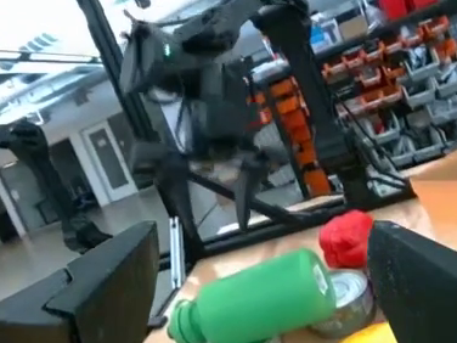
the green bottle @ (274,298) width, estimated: 70 millimeters
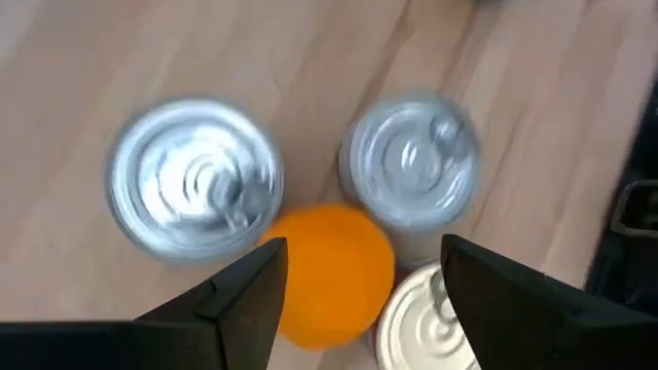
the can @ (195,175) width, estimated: 82 millimeters
